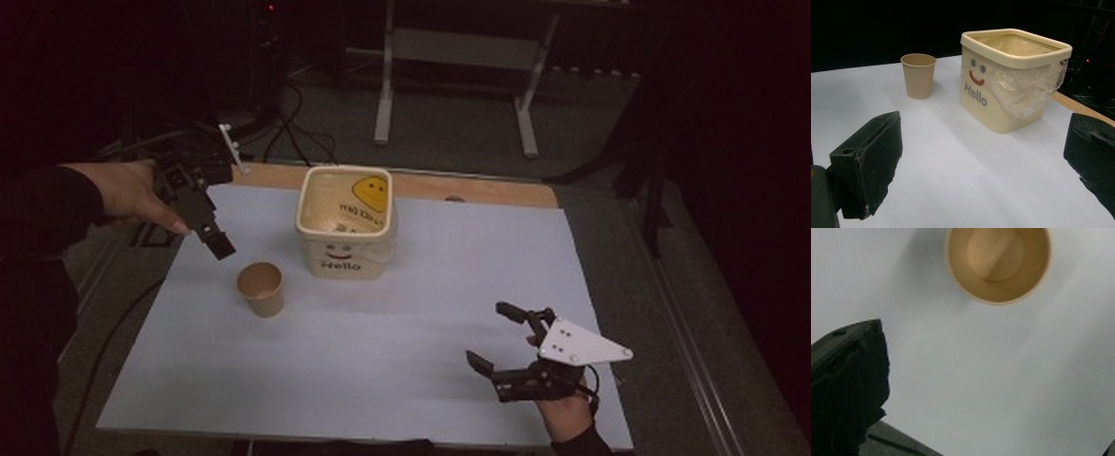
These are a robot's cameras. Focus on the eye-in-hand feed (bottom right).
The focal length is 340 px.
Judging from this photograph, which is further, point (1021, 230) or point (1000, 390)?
point (1000, 390)

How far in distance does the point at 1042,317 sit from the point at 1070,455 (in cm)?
15.5

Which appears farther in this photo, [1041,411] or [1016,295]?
[1041,411]

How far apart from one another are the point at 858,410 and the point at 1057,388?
0.915 ft

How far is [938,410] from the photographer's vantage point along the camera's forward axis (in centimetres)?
34.5

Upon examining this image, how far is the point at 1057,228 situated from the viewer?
29.3 cm

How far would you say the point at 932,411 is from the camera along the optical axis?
1.134ft

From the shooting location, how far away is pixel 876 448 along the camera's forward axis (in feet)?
3.48

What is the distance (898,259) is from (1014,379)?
0.16m

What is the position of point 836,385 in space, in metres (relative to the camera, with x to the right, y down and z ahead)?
(-0.026, 0.009, 0.076)

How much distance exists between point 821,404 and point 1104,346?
0.30 meters

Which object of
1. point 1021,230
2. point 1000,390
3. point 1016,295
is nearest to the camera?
point 1016,295

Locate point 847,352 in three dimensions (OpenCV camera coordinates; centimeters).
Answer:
(-2.5, 0.2, 8.1)

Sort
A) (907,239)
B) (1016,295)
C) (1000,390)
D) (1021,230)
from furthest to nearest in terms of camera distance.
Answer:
(1000,390) > (907,239) > (1021,230) > (1016,295)

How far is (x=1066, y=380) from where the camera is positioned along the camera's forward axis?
1.085 ft

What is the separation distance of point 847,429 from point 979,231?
0.25 meters

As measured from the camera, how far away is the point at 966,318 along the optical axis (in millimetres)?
319

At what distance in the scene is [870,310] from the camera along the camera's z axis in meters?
0.32

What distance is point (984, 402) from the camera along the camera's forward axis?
341 millimetres

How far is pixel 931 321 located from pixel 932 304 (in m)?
0.02

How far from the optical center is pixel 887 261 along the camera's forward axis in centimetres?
30.9

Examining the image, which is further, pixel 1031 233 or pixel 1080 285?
pixel 1080 285

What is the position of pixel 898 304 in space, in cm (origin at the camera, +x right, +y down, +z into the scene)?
(-5.7, -3.5, 31.9)
